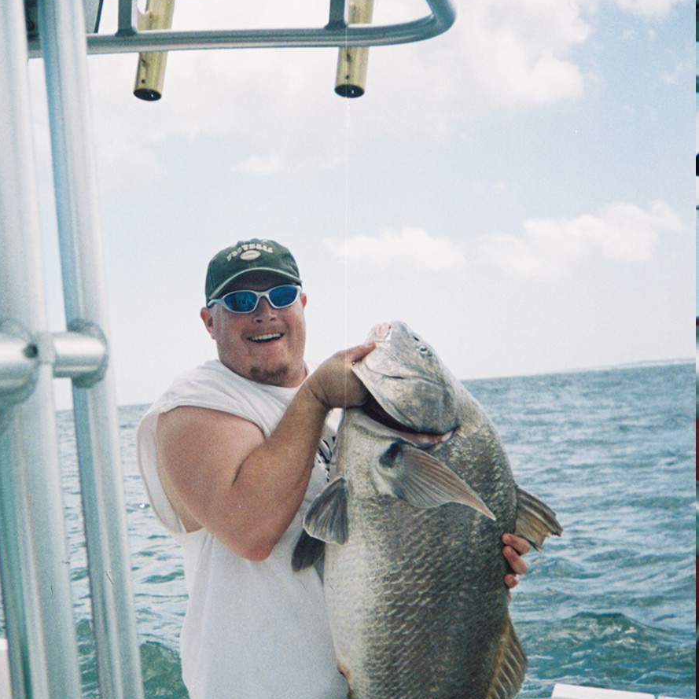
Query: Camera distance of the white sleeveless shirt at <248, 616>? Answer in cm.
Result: 229.5
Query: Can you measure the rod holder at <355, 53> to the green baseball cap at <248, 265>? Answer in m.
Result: 0.419
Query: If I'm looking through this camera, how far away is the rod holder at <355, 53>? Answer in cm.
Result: 210.2
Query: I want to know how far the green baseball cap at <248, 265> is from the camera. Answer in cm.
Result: 228.0
